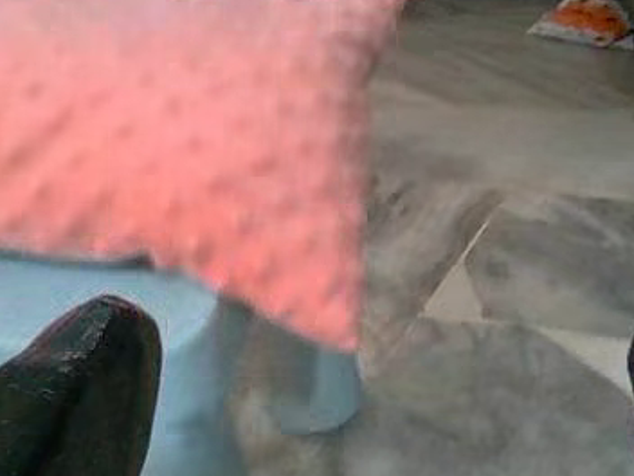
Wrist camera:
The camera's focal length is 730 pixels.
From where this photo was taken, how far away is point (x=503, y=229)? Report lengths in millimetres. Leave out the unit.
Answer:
949
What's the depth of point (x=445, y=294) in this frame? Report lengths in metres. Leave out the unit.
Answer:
0.845
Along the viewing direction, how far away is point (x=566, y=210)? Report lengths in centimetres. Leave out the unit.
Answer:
98.3
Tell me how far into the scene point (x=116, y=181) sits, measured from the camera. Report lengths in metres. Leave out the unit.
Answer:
0.299
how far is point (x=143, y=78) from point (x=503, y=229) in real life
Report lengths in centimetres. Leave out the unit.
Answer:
69.9
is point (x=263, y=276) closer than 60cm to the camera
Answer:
yep
